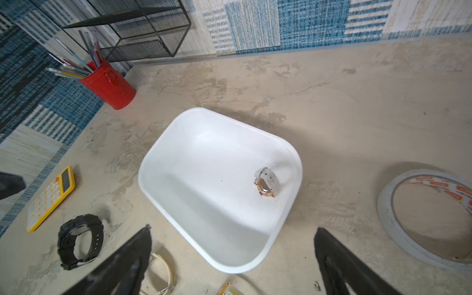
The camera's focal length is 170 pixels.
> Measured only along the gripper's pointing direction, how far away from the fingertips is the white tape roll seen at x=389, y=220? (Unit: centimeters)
7.1 cm
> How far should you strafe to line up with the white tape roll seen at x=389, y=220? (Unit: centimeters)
17.5 cm right
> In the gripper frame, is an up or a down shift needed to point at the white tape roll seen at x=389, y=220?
down
